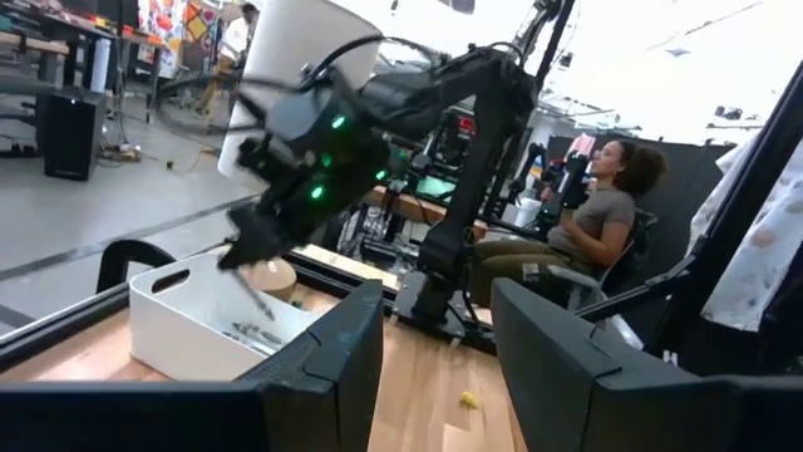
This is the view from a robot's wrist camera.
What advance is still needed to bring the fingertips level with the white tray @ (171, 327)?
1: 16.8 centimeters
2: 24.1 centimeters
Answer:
2
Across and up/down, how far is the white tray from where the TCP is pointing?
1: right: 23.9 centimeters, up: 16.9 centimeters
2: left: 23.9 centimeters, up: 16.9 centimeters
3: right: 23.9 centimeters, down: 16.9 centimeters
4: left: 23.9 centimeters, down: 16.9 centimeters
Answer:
4
